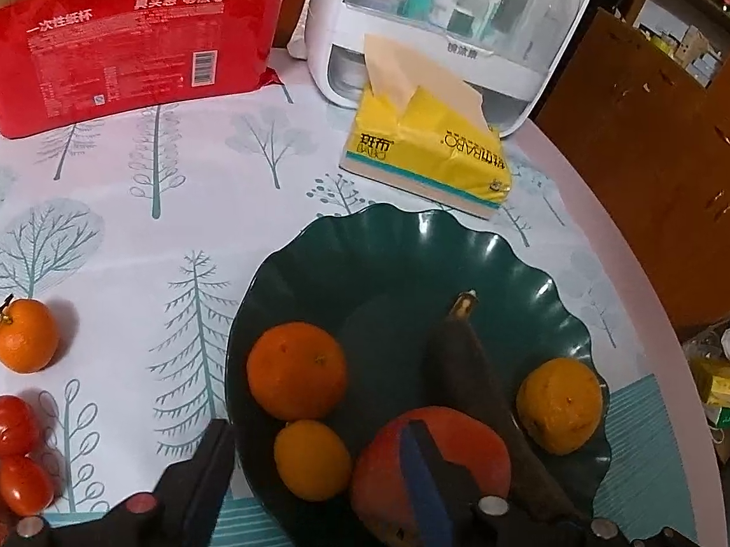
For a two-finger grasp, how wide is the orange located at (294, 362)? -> 4 cm
